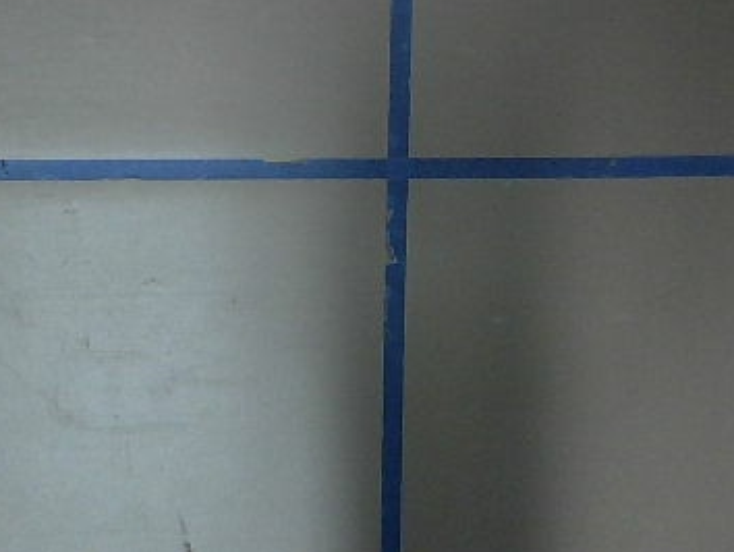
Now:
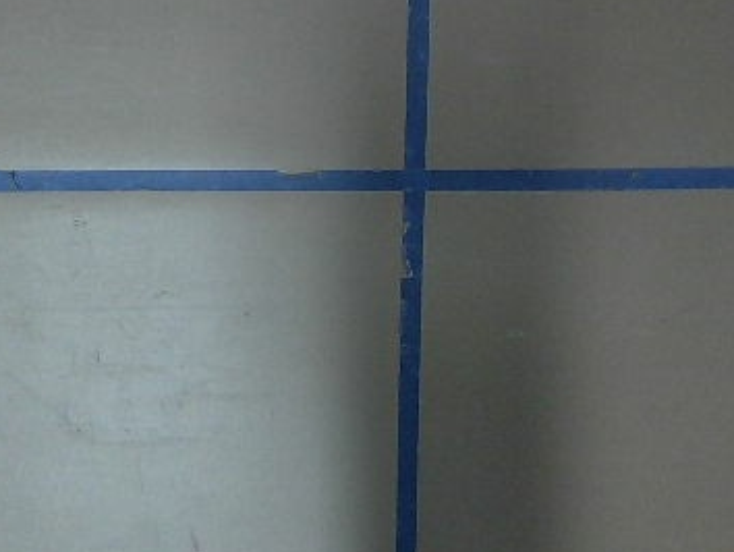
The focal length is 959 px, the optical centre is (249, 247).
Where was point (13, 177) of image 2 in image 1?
[3, 166]
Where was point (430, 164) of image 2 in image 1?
[413, 153]
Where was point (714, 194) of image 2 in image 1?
[691, 181]
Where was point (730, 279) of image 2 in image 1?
[708, 265]
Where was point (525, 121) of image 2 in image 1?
[506, 110]
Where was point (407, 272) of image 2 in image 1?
[391, 259]
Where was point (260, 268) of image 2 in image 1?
[246, 256]
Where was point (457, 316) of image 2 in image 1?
[440, 302]
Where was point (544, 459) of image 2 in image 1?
[526, 443]
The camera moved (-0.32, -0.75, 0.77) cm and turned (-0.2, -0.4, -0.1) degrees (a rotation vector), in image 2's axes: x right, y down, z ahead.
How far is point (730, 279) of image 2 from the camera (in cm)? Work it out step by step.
In image 1: (708, 265)
Lens distortion: small
Without the rotation = (708, 265) rotated by (0.2, 0.4, 0.1) degrees = (716, 263)
Shift in y = 263 - 279 = -16 px
Pixels from centre = 263 - 247 = 16 px
Depth = (focal length · move down - pixels from centre · move ahead) / shift = (959 · (-0.75) - 16 · 0.77) / (-16) = (-719.25 - 12.32) / (-16) = -731.57 / (-16) = 45.7 cm
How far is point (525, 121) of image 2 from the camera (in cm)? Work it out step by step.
In image 1: (506, 110)
Lens distortion: small
Without the rotation = (506, 110) rotated by (0.2, 0.4, 0.1) degrees = (514, 107)
Shift in y = 107 - 121 = -14 px
Pixels from centre = 107 - 247 = -140 px
Depth = (focal length · move down - pixels from centre · move ahead) / shift = (959 · (-0.75) - (-140) · 0.77) / (-14) = (-719.25 - (-107.8)) / (-14) = -611.45 / (-14) = 43.7 cm
